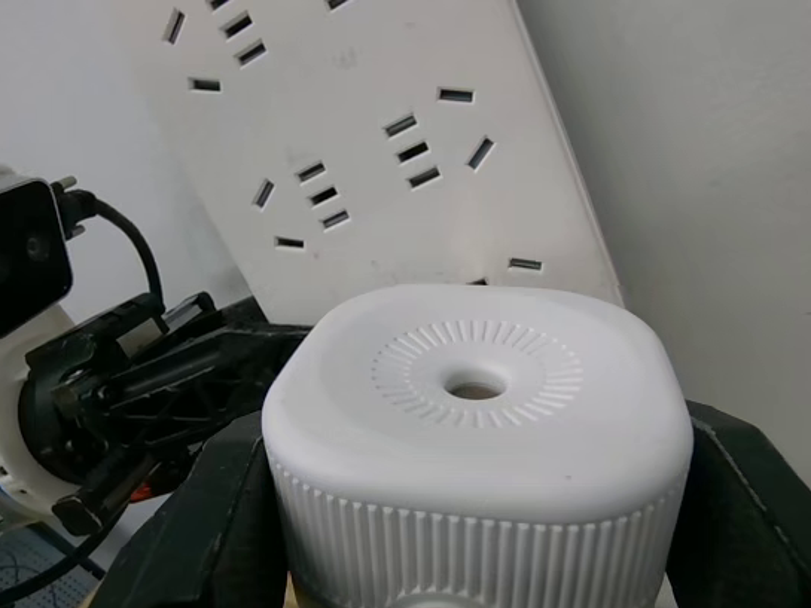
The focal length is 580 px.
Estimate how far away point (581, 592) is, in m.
0.065
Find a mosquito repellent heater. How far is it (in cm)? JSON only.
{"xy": [481, 445], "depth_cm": 6.8}
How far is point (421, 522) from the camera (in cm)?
6.3
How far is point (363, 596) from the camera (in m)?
0.070
